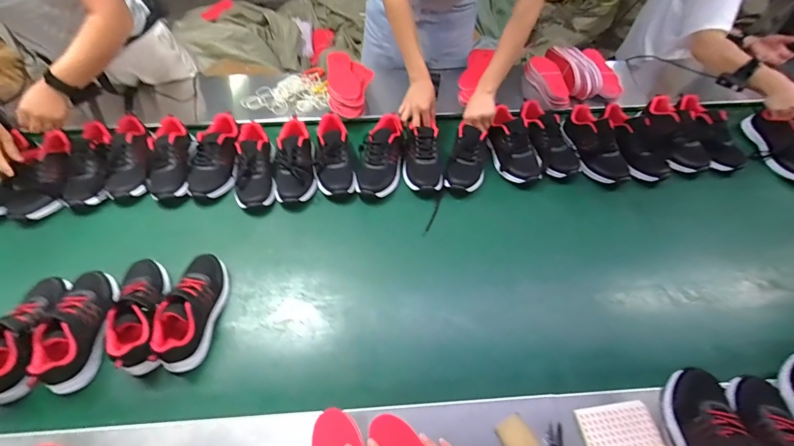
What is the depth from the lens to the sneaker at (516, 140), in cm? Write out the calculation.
Opposite edges: (497, 105), (529, 183)
Actual size across the view ≈ 22.3 cm
Apparent size = √((529 - 497)² + (183 - 105)²) = 84 px
Focal length ≈ 370 px
Depth = focal length · actual size / apparent size = 370 · 22.3 / 84 = 98.2 cm
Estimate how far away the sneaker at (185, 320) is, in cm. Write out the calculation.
Opposite edges: (209, 253), (167, 371)
Actual size across the view ≈ 24.5 cm
Apparent size = √((209 - 167)² + (371 - 253)²) = 125 px
Depth = focal length · actual size / apparent size = 370 · 24.5 / 125 = 72.5 cm
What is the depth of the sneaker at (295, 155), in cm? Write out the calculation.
Opposite edges: (290, 119), (297, 203)
Actual size across the view ≈ 21.7 cm
Apparent size = √((297 - 290)² + (203 - 119)²) = 84 px
Depth = focal length · actual size / apparent size = 370 · 21.7 / 84 = 95.6 cm
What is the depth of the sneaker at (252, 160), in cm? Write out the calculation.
Opposite edges: (250, 122), (256, 207)
Actual size across the view ≈ 21.5 cm
Apparent size = √((256 - 250)² + (207 - 122)²) = 85 px
Depth = focal length · actual size / apparent size = 370 · 21.5 / 85 = 93.6 cm
